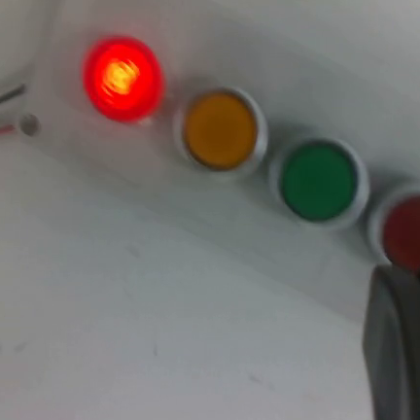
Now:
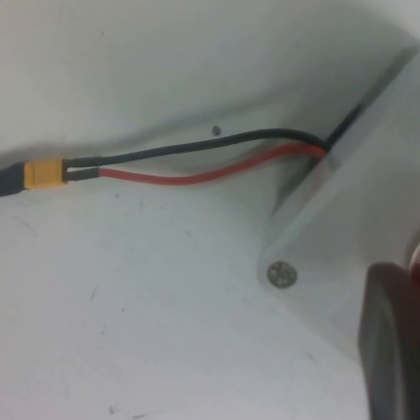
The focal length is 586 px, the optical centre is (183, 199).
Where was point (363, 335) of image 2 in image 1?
on the gripper
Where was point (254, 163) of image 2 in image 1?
hidden
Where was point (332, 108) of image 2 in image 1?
hidden
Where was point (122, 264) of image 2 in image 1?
out of view
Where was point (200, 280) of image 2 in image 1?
[33, 203]
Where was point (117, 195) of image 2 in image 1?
out of view
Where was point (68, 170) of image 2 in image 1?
out of view
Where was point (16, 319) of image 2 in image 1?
out of view
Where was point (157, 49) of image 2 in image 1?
out of view
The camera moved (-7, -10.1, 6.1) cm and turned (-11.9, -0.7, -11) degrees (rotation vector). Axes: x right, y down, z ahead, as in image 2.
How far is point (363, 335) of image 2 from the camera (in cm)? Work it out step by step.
Same point in image 1: it moves with the camera, so can't triangulate
Depth by eye: about 11.7 cm
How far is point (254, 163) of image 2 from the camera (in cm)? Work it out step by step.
Same point in image 1: hidden, so can't triangulate
Depth by eye: about 20.3 cm
